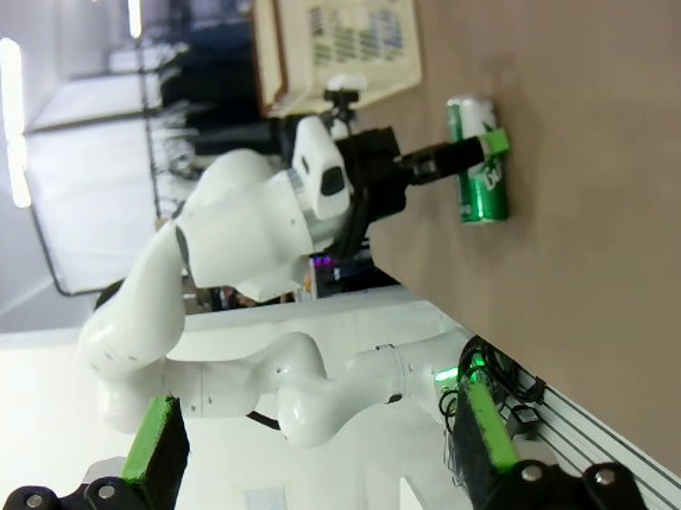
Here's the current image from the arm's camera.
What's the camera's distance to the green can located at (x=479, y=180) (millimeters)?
501
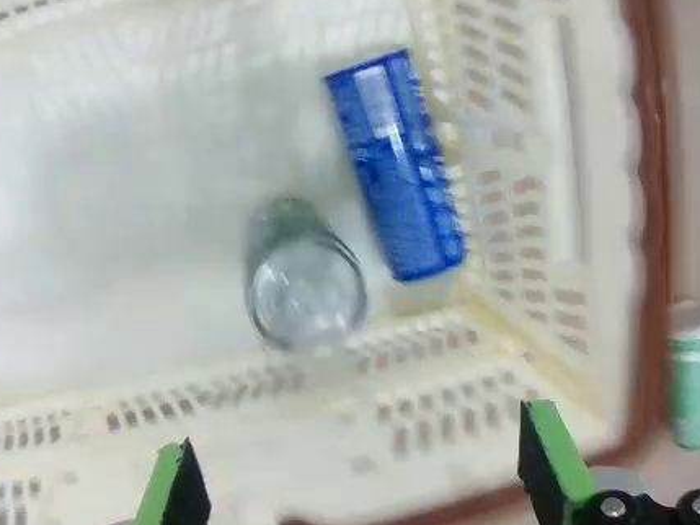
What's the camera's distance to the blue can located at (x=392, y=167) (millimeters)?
317
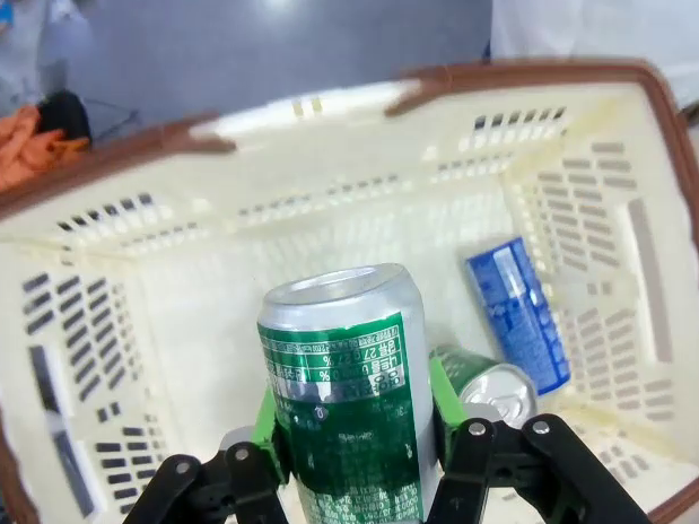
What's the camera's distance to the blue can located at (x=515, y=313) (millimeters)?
308
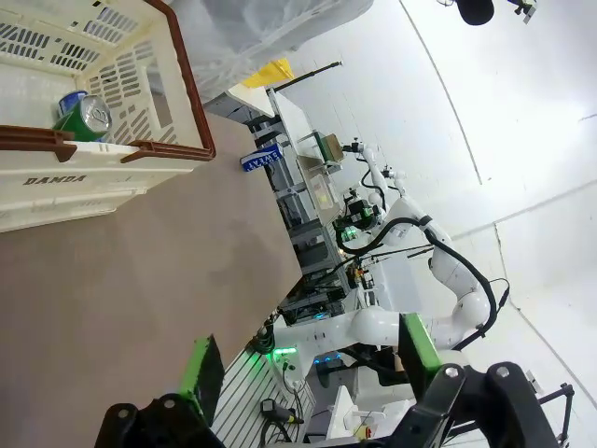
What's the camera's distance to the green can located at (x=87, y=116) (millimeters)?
302
